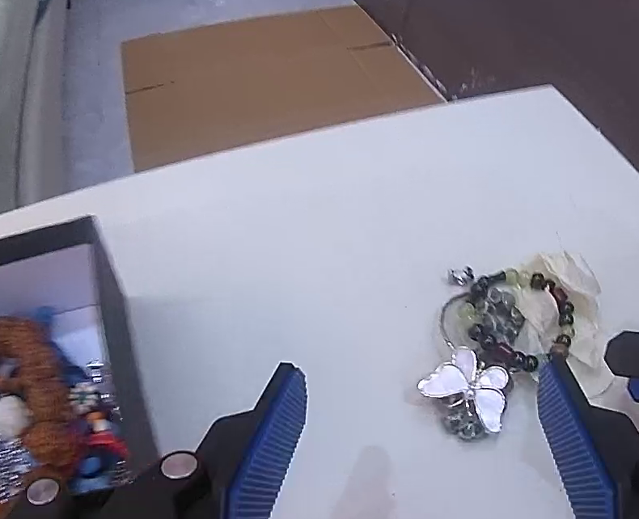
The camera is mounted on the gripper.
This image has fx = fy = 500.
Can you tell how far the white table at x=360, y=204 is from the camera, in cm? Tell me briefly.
The white table at x=360, y=204 sits about 27.6 cm away.

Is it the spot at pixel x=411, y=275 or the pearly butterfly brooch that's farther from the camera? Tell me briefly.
Farther: the spot at pixel x=411, y=275

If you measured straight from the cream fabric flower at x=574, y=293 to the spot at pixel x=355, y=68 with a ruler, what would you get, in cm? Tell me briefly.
Around 101.2 cm, point to point.

